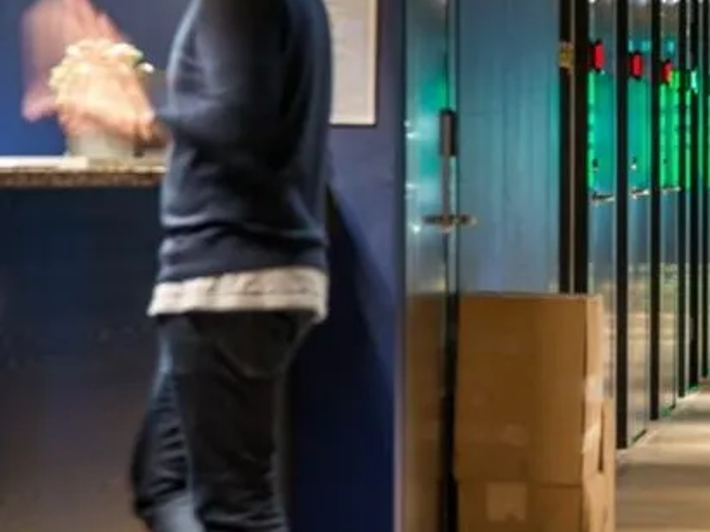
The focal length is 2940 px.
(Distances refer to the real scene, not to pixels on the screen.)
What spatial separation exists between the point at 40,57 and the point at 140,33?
263 millimetres

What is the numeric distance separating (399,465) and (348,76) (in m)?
0.96

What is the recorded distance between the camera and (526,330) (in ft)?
26.1

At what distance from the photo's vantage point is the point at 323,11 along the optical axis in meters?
5.16

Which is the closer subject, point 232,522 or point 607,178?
point 232,522

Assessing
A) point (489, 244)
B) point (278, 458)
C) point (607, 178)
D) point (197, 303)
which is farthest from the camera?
point (607, 178)

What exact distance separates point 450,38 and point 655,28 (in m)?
6.40

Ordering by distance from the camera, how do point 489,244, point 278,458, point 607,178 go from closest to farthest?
point 278,458, point 489,244, point 607,178

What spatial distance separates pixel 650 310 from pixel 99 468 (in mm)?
8250

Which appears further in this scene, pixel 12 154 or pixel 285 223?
pixel 12 154

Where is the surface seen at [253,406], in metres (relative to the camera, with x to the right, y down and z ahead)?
(-0.17, 0.24, 5.04)

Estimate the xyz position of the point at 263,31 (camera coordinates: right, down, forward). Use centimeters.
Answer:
(-16, -40, 499)

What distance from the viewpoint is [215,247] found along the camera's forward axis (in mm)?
5014

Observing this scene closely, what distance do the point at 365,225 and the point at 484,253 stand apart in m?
1.75

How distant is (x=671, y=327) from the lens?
1499 centimetres

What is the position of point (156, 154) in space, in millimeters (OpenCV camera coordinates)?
(-450, -253, 6664)

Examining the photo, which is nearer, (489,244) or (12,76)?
(12,76)

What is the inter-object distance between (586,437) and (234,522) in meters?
3.01

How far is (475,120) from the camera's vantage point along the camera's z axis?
867 centimetres

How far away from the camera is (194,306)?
499 centimetres

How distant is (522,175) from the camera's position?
31.6 feet

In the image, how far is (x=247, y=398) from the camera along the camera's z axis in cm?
503

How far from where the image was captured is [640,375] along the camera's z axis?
13514 millimetres
